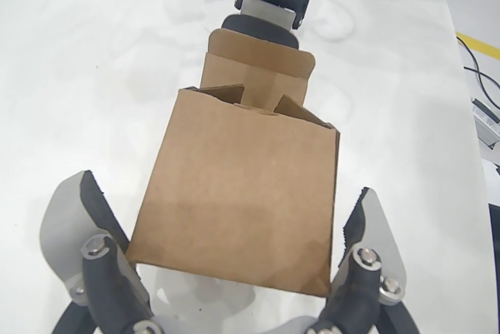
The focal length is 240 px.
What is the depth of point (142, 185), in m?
0.18
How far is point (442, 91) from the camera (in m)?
0.27
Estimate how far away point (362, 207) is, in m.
0.10
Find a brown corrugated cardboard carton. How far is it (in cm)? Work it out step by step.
Pixel: (237, 202)
Edges: (162, 143), (335, 174)
Span in pixels = sqrt((335 - 162)**2 + (174 - 143)**2) = 176 px
Actual span ~ 8.3 cm
Depth = focal length * actual span / span in pixels = 240 * 8.3 / 176 = 11.3 cm
